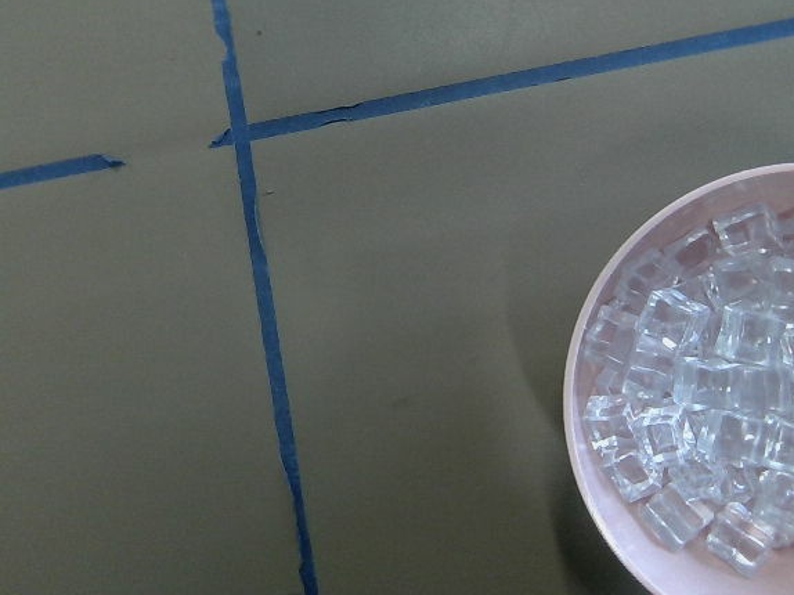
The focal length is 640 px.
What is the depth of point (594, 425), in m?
0.309
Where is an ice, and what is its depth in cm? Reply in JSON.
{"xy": [742, 540], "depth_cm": 30.7}
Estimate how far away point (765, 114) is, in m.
0.359
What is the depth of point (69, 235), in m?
0.386
